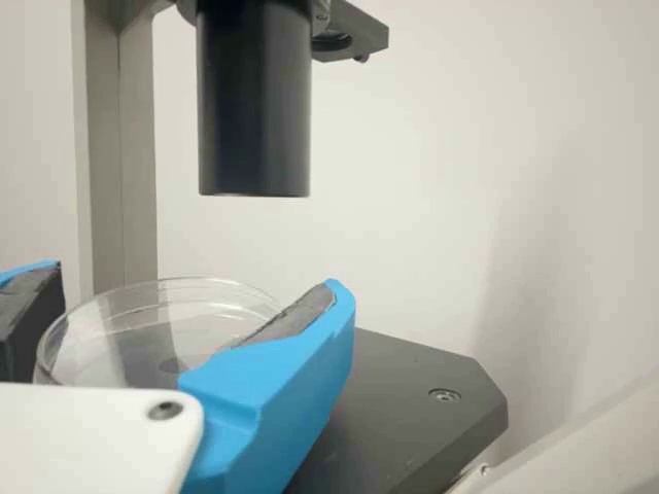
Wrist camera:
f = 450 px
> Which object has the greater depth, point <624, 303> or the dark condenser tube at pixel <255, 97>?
Point <624, 303>
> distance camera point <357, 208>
50.1cm
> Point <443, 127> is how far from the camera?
43.5cm
